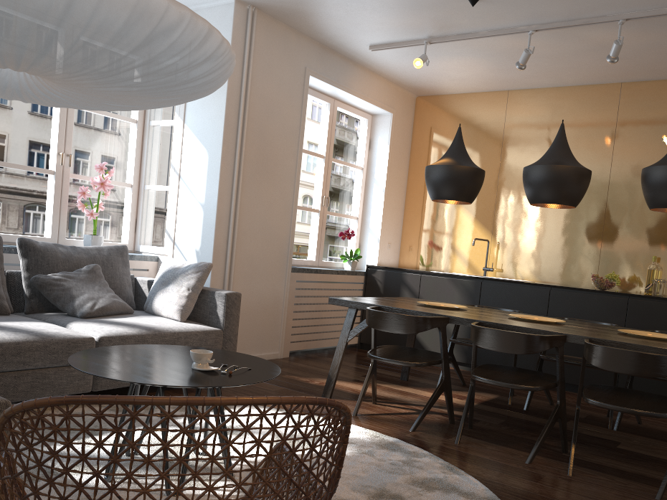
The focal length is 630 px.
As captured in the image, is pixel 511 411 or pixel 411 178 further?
pixel 411 178

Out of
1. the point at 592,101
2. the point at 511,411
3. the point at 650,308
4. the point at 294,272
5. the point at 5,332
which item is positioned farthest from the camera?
the point at 592,101

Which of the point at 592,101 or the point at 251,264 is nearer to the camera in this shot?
the point at 251,264

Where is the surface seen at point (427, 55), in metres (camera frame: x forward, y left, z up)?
(5.72, -0.83, 1.71)

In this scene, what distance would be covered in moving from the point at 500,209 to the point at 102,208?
12.6 feet

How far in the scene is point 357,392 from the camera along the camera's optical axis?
4.52 m

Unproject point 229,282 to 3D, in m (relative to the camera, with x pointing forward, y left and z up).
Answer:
(5.00, 0.82, -0.26)

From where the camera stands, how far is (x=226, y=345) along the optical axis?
424cm

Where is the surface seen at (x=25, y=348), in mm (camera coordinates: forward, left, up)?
(3097, 1516, -487)

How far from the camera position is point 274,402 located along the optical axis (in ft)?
3.75

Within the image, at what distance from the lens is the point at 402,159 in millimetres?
7047

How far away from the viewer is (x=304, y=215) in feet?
169

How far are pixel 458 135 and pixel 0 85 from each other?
2.95 m

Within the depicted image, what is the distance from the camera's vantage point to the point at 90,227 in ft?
166

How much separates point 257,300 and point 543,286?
2.48 m

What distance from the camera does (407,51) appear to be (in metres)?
5.66

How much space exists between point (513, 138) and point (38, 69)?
531cm

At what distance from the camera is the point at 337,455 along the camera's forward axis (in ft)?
4.27

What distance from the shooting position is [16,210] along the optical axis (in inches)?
1909

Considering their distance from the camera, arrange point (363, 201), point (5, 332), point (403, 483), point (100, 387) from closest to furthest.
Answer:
point (403, 483), point (5, 332), point (100, 387), point (363, 201)

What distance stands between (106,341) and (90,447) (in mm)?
803

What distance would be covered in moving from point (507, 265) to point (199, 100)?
340 centimetres

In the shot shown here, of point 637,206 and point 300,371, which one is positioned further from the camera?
point 637,206
